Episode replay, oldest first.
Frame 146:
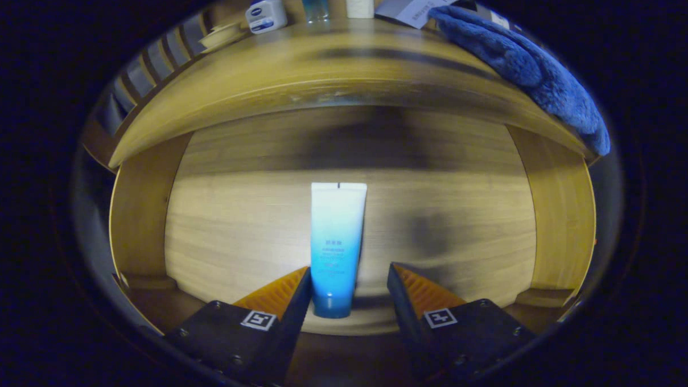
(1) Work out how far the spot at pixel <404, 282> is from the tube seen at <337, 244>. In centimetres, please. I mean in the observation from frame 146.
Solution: 6 cm
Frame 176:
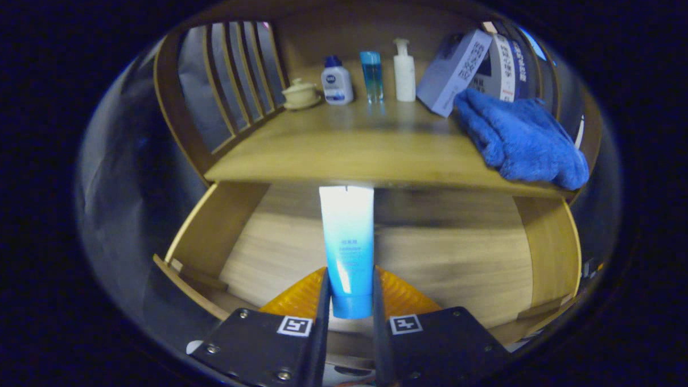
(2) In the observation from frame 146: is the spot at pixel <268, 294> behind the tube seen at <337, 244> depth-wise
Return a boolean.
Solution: false
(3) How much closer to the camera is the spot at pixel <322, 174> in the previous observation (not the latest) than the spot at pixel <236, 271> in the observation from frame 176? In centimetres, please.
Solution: 6 cm
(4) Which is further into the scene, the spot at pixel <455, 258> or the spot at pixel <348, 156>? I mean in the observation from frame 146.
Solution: the spot at pixel <348, 156>
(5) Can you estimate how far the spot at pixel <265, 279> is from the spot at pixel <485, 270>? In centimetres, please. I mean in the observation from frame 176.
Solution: 30 cm
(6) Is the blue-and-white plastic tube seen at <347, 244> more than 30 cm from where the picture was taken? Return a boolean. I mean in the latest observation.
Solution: false
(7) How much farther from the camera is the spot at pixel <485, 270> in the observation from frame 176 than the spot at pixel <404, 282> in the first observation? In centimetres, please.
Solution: 7 cm
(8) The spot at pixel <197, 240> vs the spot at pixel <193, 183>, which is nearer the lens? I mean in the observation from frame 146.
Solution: the spot at pixel <197, 240>
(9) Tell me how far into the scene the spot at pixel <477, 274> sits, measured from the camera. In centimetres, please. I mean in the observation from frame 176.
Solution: 17 cm
